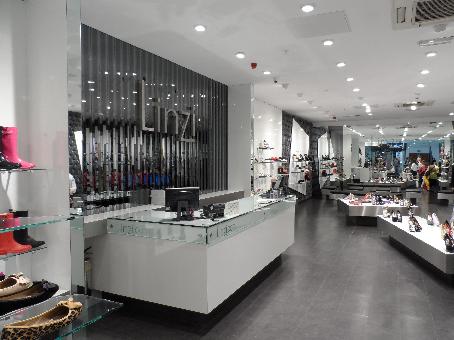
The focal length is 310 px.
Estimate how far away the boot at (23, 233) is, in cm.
287.1
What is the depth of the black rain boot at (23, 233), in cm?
287.1
